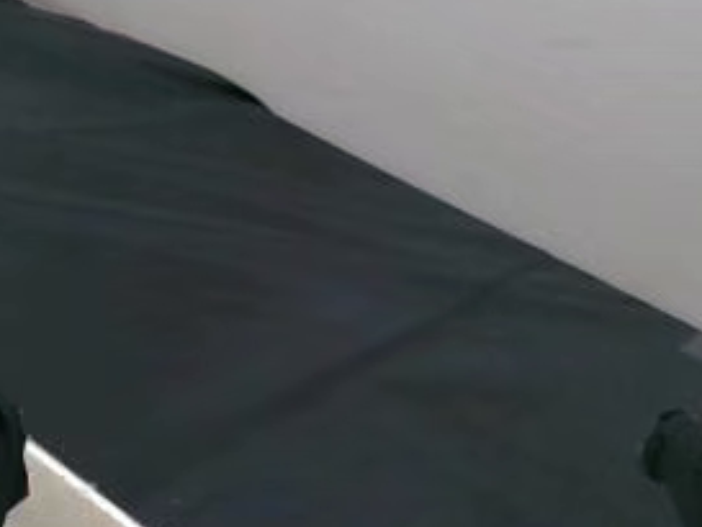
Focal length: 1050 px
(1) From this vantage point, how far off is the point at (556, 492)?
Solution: 13.9 inches.
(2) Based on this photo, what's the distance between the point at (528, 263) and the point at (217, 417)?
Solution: 10.5 inches.
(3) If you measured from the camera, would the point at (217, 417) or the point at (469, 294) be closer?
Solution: The point at (217, 417).
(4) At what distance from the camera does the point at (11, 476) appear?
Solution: 3.9 inches.
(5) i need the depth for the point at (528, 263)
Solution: 21.9 inches.
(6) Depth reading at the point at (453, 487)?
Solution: 13.3 inches.
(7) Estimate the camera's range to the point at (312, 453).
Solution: 13.0 inches.
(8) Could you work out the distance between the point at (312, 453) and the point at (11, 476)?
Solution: 9.2 inches.
